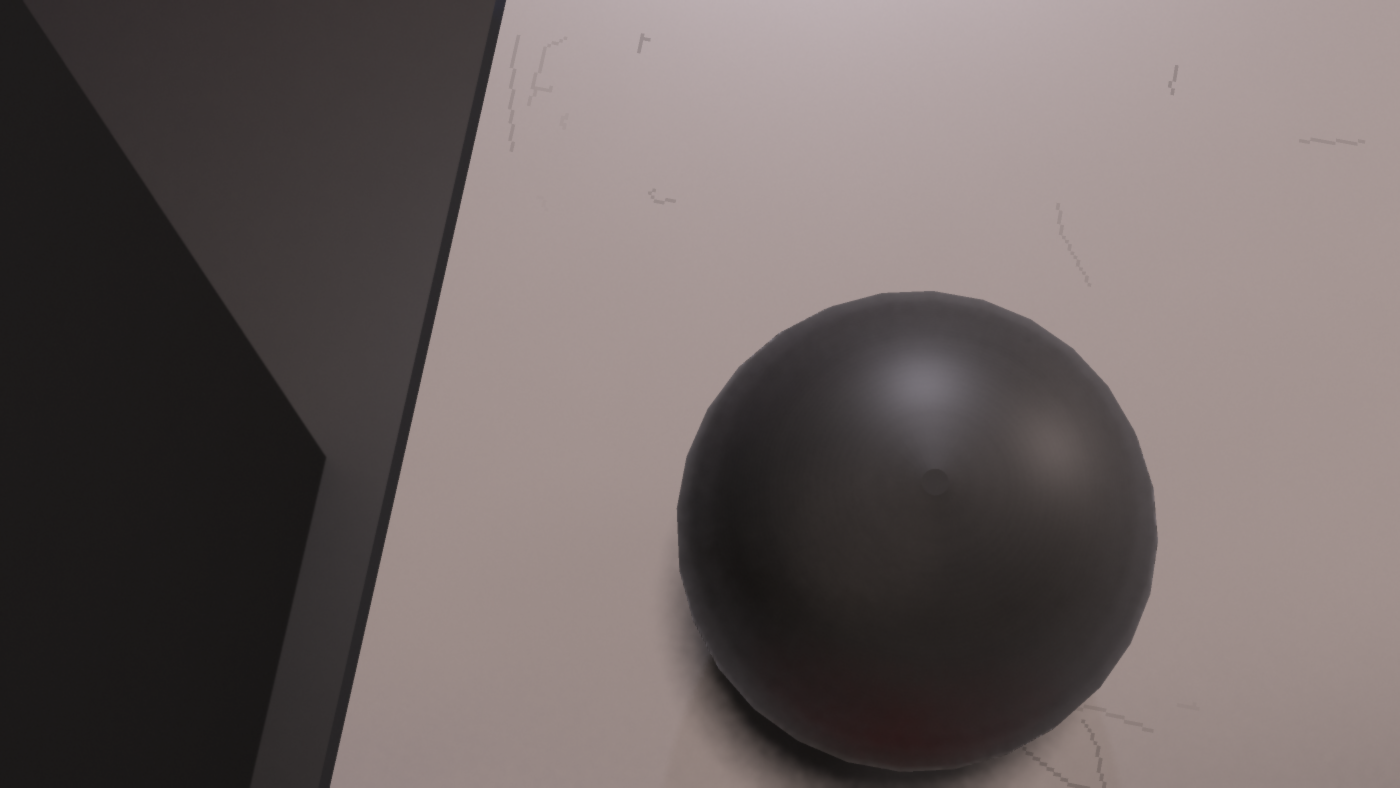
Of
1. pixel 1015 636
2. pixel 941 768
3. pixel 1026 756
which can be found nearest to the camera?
pixel 1015 636

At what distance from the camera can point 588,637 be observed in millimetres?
399

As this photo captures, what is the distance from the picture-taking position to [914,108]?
418 mm

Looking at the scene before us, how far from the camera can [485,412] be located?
0.41 meters

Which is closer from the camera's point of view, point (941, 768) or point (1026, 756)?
point (941, 768)

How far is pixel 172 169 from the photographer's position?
1.40 m

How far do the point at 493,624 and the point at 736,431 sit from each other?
0.219ft

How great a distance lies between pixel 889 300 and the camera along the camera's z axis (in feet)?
1.18

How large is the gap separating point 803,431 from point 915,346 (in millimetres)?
19

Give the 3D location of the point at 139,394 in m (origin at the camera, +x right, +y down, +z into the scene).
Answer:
(-0.205, 0.000, 0.967)

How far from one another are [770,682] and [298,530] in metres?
1.00

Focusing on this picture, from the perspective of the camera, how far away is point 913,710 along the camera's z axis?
344 mm

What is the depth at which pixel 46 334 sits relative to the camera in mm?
839

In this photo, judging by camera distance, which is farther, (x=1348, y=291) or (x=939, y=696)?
(x=1348, y=291)

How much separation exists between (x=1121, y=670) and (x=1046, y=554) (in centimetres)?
6.6

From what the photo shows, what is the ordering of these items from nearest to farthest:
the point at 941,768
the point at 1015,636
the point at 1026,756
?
1. the point at 1015,636
2. the point at 941,768
3. the point at 1026,756

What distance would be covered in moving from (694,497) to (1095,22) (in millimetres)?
117

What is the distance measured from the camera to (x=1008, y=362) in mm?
347

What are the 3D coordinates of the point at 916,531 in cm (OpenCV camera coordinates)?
(2.7, 1.7, 33.5)

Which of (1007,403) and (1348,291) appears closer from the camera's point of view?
(1007,403)

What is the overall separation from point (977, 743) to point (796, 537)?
39 millimetres

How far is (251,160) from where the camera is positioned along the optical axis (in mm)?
1401

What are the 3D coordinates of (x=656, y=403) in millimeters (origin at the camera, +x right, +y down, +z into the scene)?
(-7, 1, 407)
